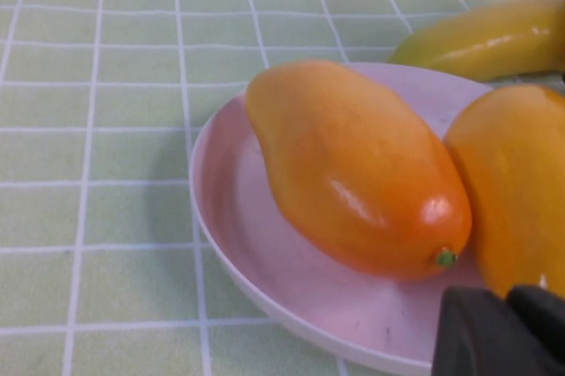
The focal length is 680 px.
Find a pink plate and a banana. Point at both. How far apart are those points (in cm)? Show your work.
Pink plate: pixel (373, 322), depth ~ 26.3 cm
Banana: pixel (520, 35), depth ~ 38.8 cm
Gap in the image plane ~ 17.4 cm
Depth gap = 38.8 - 26.3 = 12.5 cm
Straight-line distance = sqrt(gap in the image plane**2 + depth gap**2) = sqrt(17.4**2 + 12.5**2) = 21.4 cm
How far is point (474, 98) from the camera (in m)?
0.36
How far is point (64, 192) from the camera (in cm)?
30.9
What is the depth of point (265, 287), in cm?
27.2
